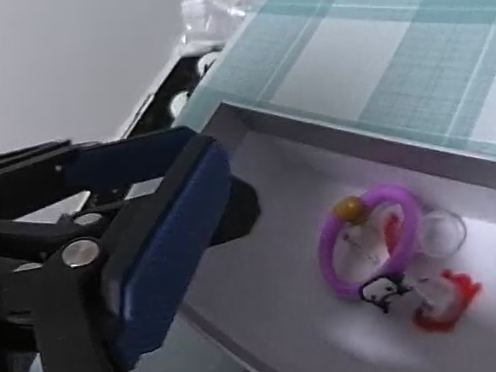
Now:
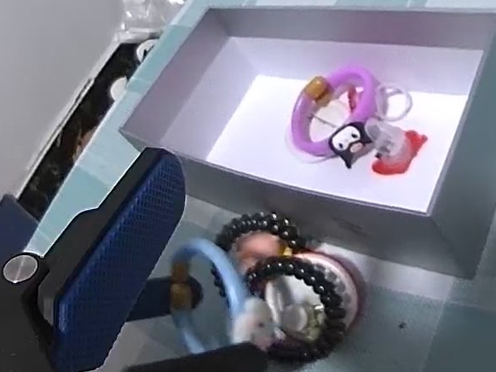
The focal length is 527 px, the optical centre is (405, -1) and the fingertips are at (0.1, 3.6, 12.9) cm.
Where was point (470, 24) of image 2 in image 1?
out of view
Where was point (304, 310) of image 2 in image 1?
out of view
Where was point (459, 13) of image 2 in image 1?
out of view
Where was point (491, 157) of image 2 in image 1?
out of view
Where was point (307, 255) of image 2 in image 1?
out of view
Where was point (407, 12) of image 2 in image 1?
[454, 151]
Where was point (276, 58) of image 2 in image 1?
[304, 160]
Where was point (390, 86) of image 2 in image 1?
[440, 210]
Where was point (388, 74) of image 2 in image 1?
[437, 198]
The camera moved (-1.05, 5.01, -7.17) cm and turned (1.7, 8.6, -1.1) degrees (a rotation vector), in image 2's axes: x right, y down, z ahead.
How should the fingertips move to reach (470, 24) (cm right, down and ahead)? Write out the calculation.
Same point in image 1: out of view, so can't triangulate
Depth by eye ≈ 22.8 cm
Right of the camera = (x − centre x) × depth / focal length = (470 − 405) × 22.8 / 527 = 2.8 cm
Down from the camera = (y − centre y) × depth / focal length = (24 − (-1)) × 22.8 / 527 = 1.1 cm
Offset = (right, down, depth) − fingertips = (2.8, 1.1, 22.8) − (0.1, 3.6, 12.9) = (2.7, -2.5, 9.9) cm
Between the fingers? no
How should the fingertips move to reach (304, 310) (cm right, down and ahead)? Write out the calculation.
Same point in image 1: out of view, so can't triangulate
Depth by eye ≈ 18.6 cm
Right of the camera ≈ -4.1 cm
Down from the camera ≈ 12.7 cm
Offset = (right, down, depth) − fingertips = (-4.1, 12.7, 18.6) − (0.1, 3.6, 12.9) = (-4.2, 9.1, 5.7) cm
Between the fingers? no
